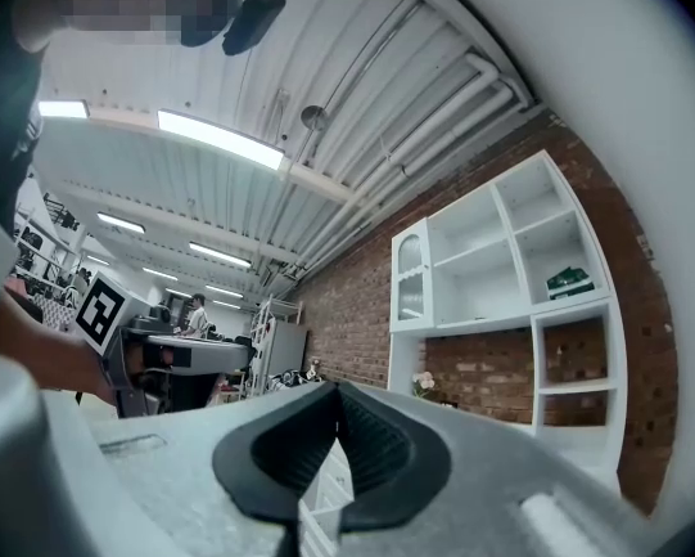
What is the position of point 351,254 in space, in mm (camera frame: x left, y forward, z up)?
(-56, 2773, 350)

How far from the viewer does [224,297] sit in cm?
518.4

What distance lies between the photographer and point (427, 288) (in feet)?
3.279

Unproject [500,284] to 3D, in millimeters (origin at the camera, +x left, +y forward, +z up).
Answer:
(-811, 890, -30)

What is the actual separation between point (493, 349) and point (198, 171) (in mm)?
3646

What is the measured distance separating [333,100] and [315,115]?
0.464m

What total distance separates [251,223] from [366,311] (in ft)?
8.505

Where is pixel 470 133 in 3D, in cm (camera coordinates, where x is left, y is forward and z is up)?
(-94.6, 115.5, 110.6)

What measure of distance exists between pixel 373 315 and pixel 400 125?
6.132 ft

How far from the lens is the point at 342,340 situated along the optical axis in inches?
88.34

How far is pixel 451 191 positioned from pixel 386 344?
1.422 meters

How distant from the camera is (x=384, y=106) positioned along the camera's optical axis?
1.408 meters

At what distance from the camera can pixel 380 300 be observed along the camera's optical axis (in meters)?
1.869

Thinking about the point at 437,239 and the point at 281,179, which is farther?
the point at 281,179

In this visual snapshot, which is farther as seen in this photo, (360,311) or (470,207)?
(360,311)

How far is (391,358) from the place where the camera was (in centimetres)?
107.9

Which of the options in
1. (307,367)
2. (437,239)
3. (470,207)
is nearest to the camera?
(470,207)

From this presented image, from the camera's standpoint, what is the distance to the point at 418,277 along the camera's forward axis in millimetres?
1092

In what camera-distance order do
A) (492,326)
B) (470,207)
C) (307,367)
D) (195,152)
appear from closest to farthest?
(492,326)
(470,207)
(195,152)
(307,367)

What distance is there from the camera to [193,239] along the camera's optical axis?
3.558m

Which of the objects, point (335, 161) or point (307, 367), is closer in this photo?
point (335, 161)

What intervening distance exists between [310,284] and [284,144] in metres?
2.640

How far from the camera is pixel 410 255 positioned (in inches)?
47.32
